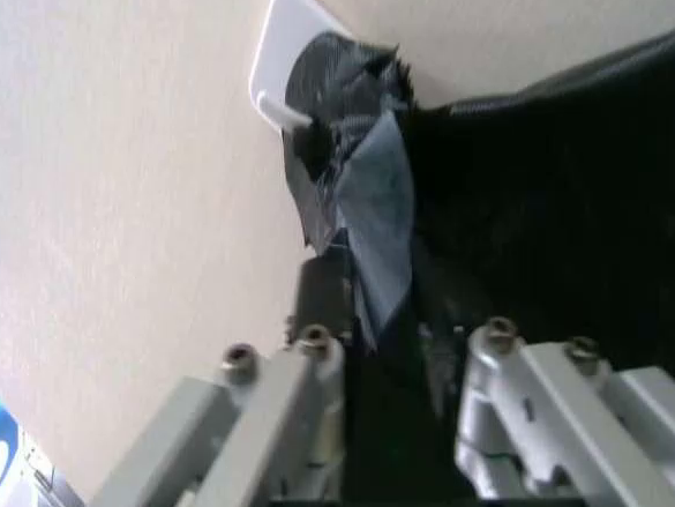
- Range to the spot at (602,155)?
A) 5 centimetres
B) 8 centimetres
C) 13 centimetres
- C
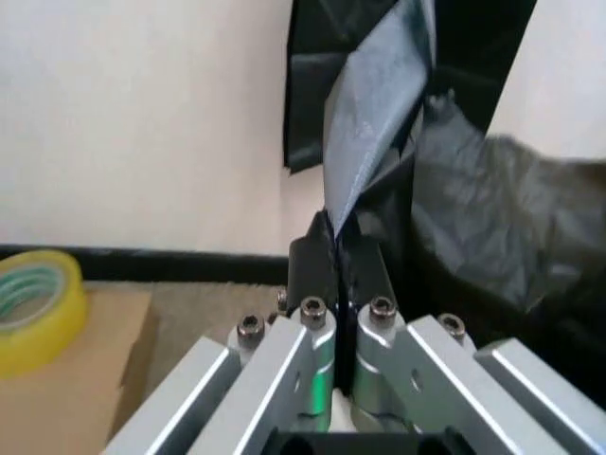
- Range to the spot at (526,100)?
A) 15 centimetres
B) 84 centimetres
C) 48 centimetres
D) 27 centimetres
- C
